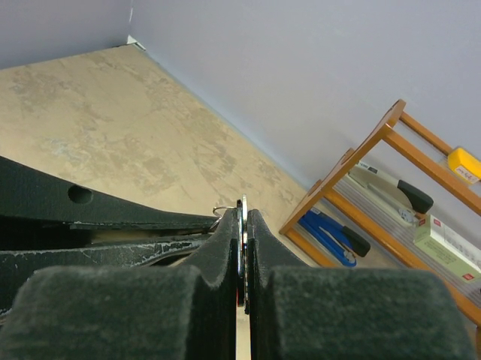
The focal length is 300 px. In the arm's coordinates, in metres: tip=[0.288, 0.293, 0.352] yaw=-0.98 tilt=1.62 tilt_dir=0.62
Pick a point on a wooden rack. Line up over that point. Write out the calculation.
Wooden rack: pixel (323, 189)
Spot straight below the gripper: (146, 355)
Gap right in the picture ~ 0.207 m
Gap up in the picture ~ 0.225 m
Picture right, in the arm's axes = (cos(yaw), sin(yaw)) = (cos(-0.98), sin(-0.98)) = (0.557, -0.830)
Picture up, in the arm's axes = (-sin(yaw), cos(yaw)) = (0.830, 0.557)
Move = gap right * picture right + gap up * picture up = 0.207 * (0.557, -0.830) + 0.225 * (0.830, 0.557) = (0.302, -0.046) m
Target = tip + move = (0.288, 0.293) + (0.302, -0.046) = (0.590, 0.247) m
Length of the move = sqrt(0.302**2 + (-0.046)**2) = 0.305 m
Lined up before the move (within 0.02 m)? 0.305 >= 0.02, so no
